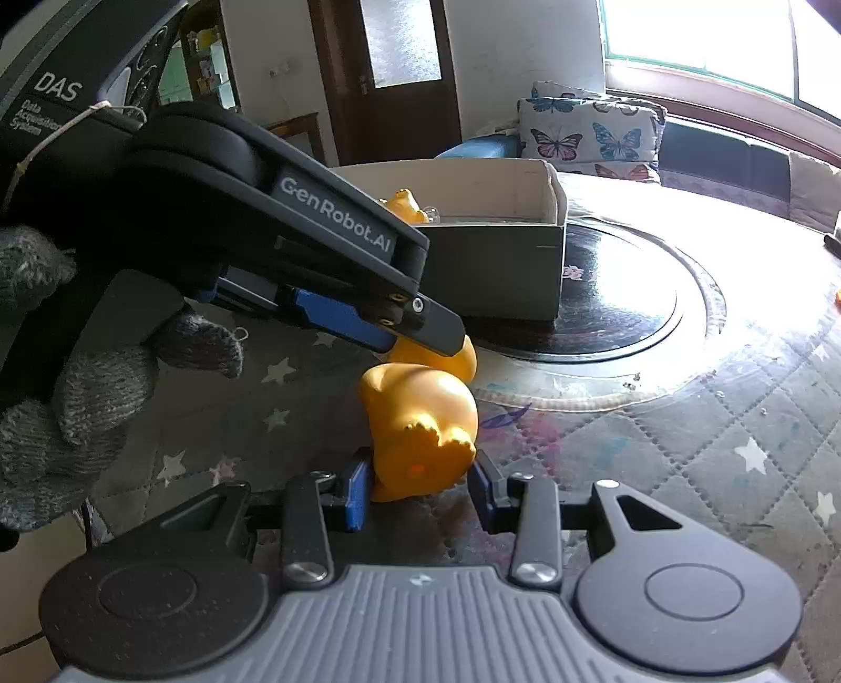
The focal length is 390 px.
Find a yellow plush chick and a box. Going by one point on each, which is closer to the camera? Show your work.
Yellow plush chick: at (421, 411), depth ≈ 12.7 cm
Box: at (494, 261), depth ≈ 23.2 cm
Depths: 12.7 < 23.2
Closer: yellow plush chick
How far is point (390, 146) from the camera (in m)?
2.225
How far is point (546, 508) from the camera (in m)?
0.078
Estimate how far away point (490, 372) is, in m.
0.223
